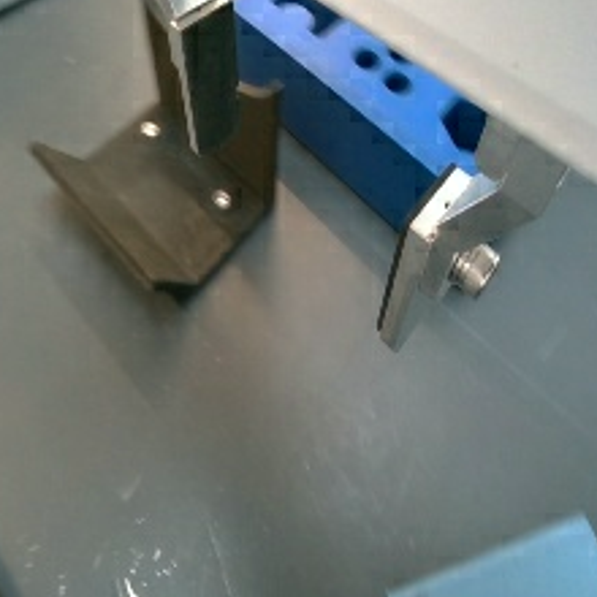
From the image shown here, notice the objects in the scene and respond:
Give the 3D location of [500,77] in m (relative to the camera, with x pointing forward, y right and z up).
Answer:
(0.067, 0.031, 0.026)

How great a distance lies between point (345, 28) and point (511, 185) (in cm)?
25.4

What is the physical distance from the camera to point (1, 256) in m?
0.264

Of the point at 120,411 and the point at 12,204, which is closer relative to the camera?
the point at 120,411

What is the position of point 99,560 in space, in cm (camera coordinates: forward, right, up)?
(19.8, -9.6, -9.5)

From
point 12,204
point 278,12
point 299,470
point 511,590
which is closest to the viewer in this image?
point 511,590

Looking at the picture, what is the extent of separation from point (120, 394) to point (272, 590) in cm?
11.3

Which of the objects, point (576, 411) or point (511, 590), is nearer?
point (511, 590)

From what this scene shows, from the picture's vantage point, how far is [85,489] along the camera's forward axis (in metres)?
0.211

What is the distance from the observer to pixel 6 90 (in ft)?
1.079

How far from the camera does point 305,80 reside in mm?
292

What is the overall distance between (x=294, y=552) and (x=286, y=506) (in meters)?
0.017

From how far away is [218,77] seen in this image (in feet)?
0.515

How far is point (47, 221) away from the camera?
27.9 centimetres

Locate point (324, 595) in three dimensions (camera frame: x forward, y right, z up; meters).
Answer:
(0.201, 0.012, -0.106)

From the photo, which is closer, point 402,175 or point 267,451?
point 267,451

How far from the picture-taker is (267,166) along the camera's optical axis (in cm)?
27.5

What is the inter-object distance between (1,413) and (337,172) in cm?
24.2

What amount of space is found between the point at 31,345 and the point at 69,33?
0.240 metres

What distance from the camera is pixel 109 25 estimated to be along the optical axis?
0.375 meters

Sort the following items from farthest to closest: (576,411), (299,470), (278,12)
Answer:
1. (278,12)
2. (576,411)
3. (299,470)

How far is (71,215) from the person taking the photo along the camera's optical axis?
0.282 m

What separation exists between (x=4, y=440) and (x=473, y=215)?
0.241 metres
